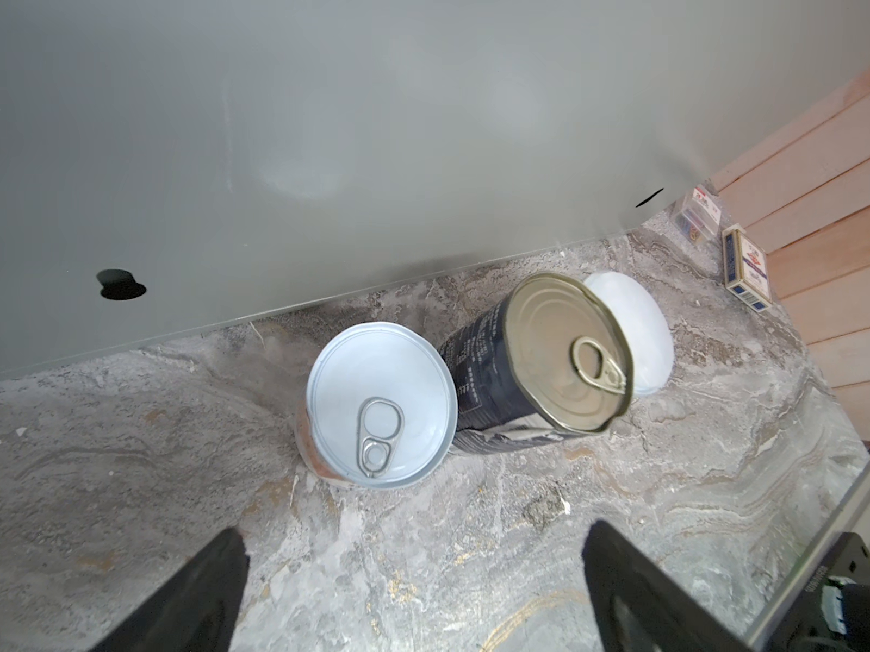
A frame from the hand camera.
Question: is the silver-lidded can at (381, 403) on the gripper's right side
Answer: No.

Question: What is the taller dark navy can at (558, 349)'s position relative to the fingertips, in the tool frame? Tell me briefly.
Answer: Estimate: 0.068 m right, 0.007 m up and 0.086 m forward.

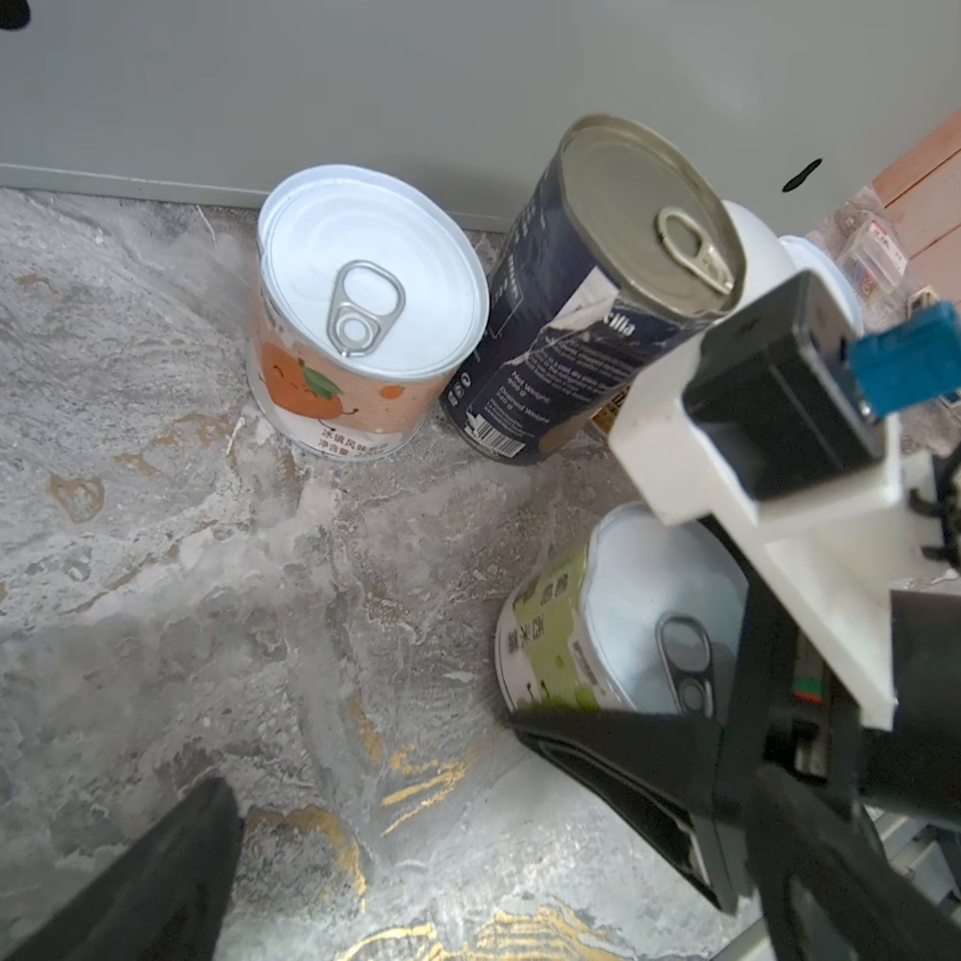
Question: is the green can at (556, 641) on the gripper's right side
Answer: Yes.

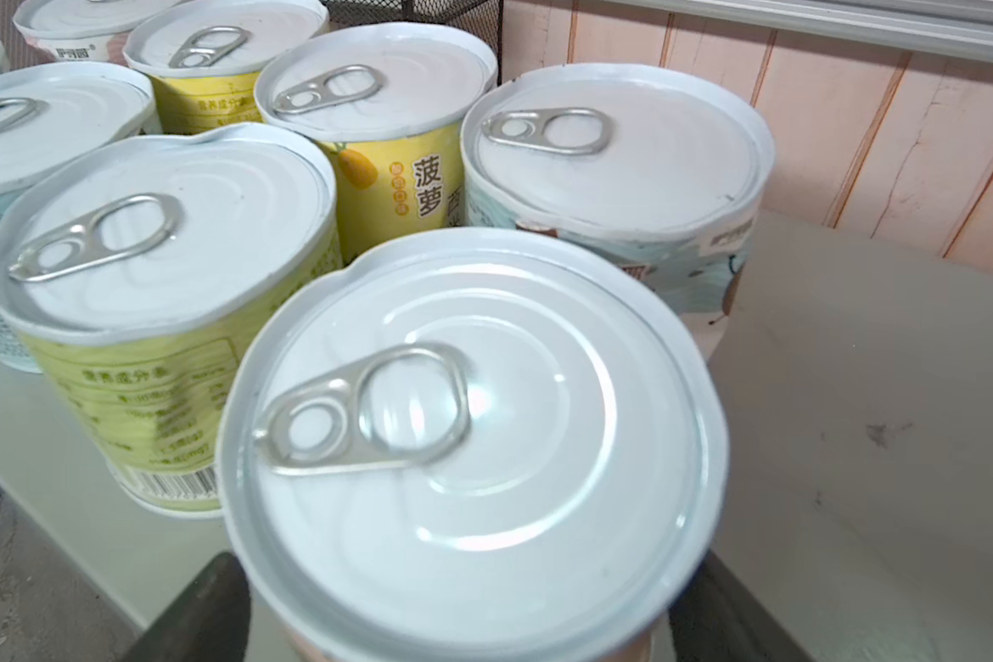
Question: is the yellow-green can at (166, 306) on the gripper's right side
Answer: No.

